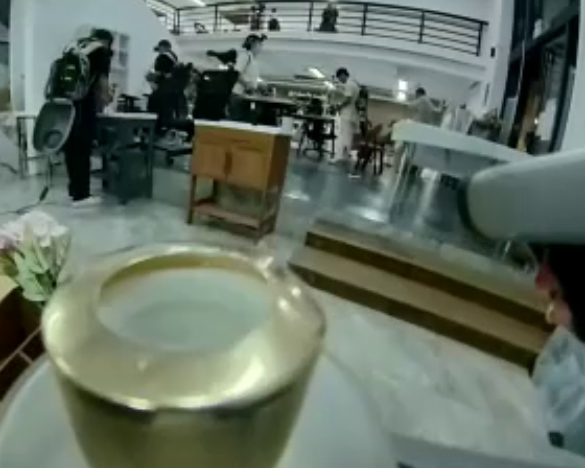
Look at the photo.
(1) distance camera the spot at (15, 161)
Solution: Roughly 2.7 m.
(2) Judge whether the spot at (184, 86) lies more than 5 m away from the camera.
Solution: No.
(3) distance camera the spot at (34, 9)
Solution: Roughly 2.4 m.
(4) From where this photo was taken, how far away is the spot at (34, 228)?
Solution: Roughly 0.3 m.
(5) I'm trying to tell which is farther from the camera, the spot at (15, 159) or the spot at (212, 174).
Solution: The spot at (15, 159).
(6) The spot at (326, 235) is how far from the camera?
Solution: Roughly 2.1 m.
